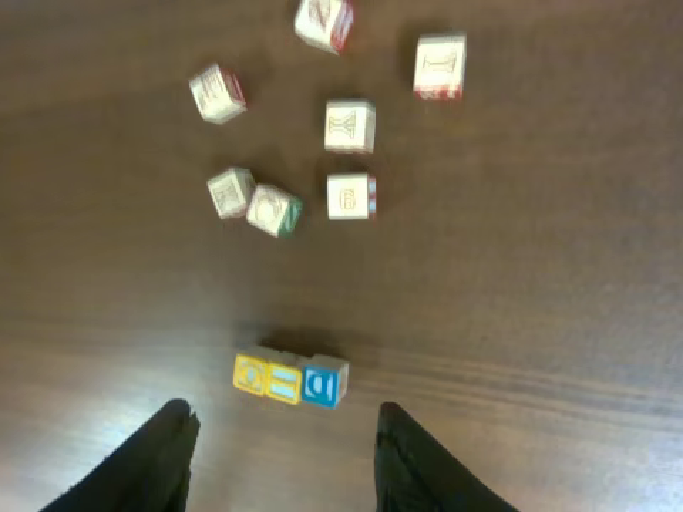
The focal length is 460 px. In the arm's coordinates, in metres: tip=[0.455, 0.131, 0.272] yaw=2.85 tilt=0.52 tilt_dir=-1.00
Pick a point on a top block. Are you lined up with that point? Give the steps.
Top block: pixel (323, 20)
Spot straight below the gripper: (431, 267)
Error right in the picture: about -0.077 m
Error up in the picture: about 0.179 m
Picture right, in the arm's axes = (cos(yaw), sin(yaw)) = (cos(2.85), sin(2.85)) = (-0.958, 0.287)
Picture up, in the arm's axes = (-sin(yaw), cos(yaw)) = (-0.287, -0.958)
Move = error right * picture right + error up * picture up = -0.077 * (-0.958, 0.287) + 0.179 * (-0.287, -0.958) = (0.022, -0.194) m
Target = tip + move = (0.455, 0.131) + (0.022, -0.194) = (0.477, -0.063) m
Length of the move = sqrt(0.022^2 + (-0.194)^2) = 0.195 m
Lined up (within 0.02 m)? 0.195 >= 0.02, so no
